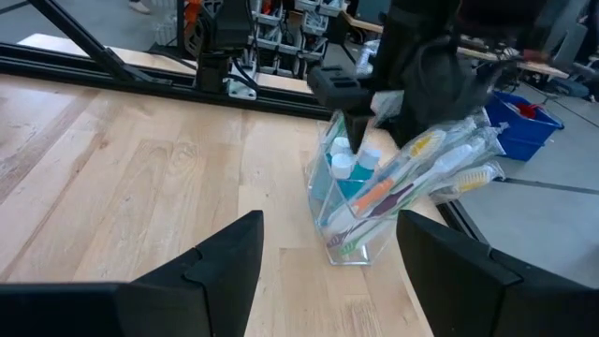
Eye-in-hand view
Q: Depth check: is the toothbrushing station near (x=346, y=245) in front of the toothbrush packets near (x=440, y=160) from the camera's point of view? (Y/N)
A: N
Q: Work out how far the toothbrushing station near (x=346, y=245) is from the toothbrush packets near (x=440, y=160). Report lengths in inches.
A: 5.5 inches
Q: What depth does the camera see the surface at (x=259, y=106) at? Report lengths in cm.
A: 56.2 centimetres
